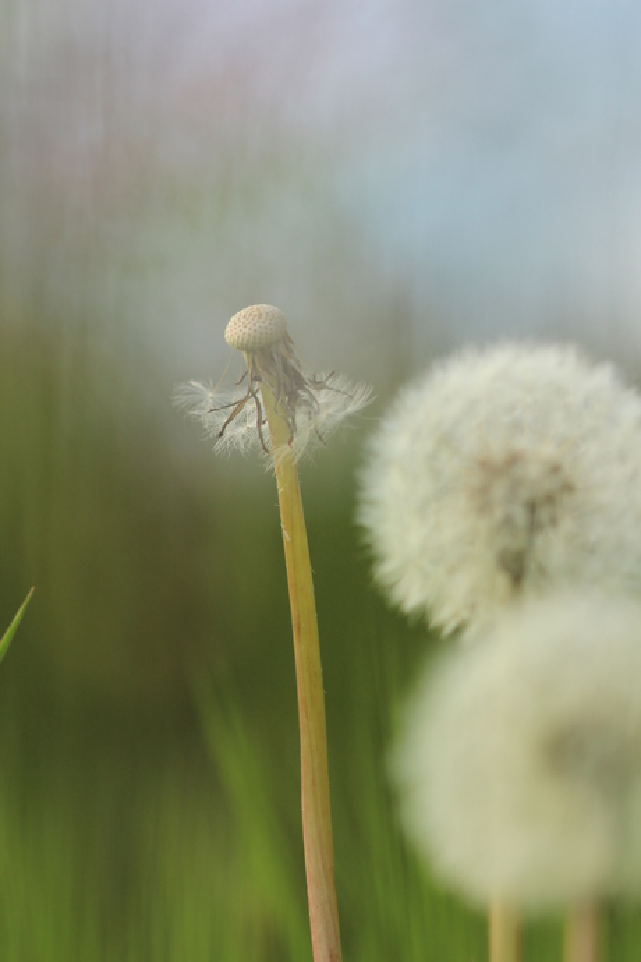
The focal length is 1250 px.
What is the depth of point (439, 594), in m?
0.16
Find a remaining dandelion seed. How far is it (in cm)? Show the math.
Pixel: (286, 385)
Endpoints: (183, 385), (360, 410)
Span in pixels = sqrt((360 - 183)**2 + (410 - 385)**2) = 179 px
Real span ~ 2.5 cm
Depth = focal length * real span / span in pixels = 1250 * 2.5 / 179 = 17.5 cm
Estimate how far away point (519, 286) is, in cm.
17.7
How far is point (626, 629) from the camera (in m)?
0.14
